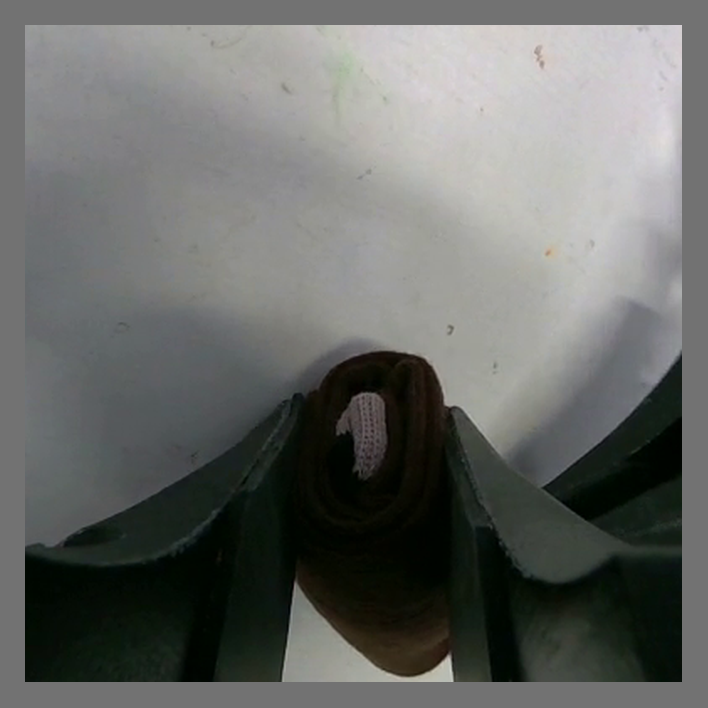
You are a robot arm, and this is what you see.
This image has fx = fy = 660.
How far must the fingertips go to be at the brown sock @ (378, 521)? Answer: 2.7 cm.
